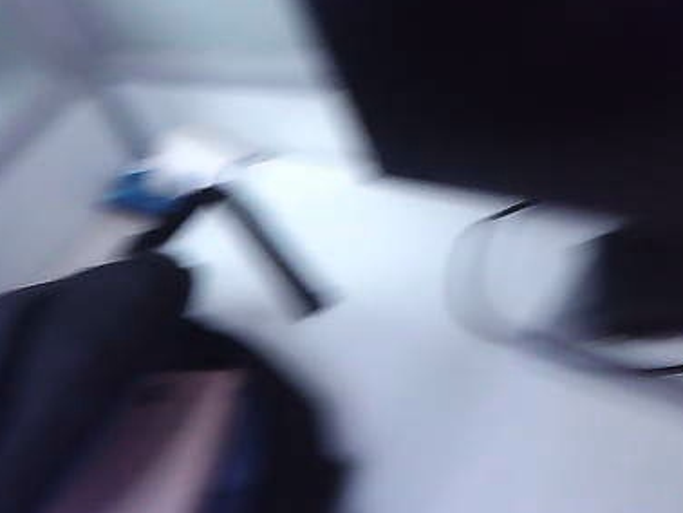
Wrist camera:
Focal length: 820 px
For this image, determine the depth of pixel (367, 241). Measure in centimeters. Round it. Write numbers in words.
sixty-seven centimetres
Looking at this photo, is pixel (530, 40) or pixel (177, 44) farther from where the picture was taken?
pixel (177, 44)
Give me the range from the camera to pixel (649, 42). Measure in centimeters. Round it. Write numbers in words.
thirty-six centimetres
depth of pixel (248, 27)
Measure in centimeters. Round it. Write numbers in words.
seventy-three centimetres
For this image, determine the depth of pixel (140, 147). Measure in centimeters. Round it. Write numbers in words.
ninety-eight centimetres
